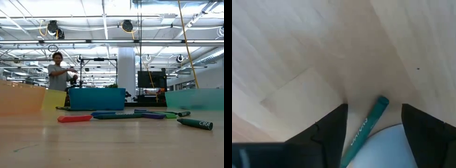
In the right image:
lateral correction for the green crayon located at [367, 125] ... Left 0.6 centimeters
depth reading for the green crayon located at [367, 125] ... 10.9 centimeters
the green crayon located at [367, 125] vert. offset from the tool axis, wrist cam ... Down 0.9 centimeters
